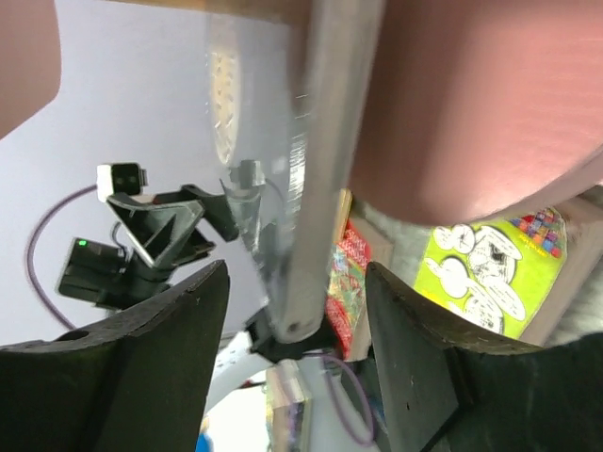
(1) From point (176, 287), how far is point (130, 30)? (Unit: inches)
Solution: 25.3 in
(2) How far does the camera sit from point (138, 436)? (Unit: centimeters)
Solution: 7.7 cm
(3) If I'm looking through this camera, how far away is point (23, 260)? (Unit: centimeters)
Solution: 70.4 cm
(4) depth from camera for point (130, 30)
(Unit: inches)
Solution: 23.6 in
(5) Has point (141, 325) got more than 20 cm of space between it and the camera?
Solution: no
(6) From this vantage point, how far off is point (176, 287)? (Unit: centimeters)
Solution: 11.2 cm
